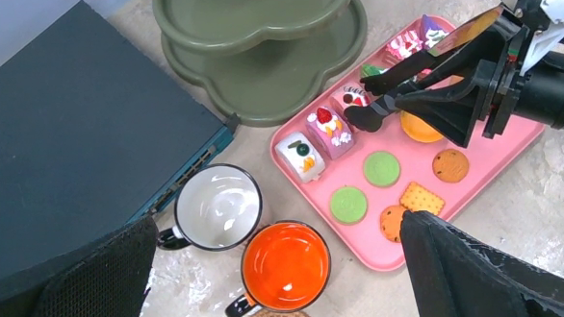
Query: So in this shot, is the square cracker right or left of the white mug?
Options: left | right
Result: right
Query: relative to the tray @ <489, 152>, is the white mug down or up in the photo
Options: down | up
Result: down
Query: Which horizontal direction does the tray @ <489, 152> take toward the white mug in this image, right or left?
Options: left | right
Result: left
